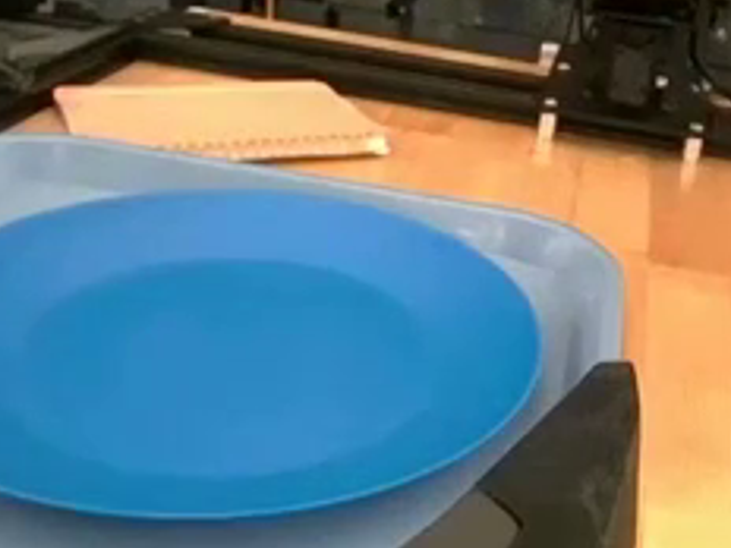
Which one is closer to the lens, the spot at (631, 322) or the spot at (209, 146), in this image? the spot at (631, 322)
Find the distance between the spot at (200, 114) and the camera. 67.9 cm
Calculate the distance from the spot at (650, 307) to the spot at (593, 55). 27.7 cm
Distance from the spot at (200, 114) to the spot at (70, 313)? 24.6 cm
